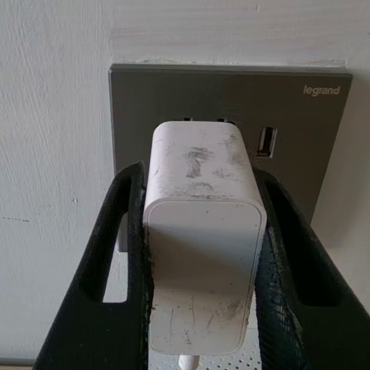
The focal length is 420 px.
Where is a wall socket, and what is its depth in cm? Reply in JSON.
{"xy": [301, 127], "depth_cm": 16.1}
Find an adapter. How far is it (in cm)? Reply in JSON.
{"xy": [203, 242], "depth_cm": 10.2}
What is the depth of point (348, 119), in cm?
16.6
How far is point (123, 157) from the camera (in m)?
0.172
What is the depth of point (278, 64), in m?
0.155
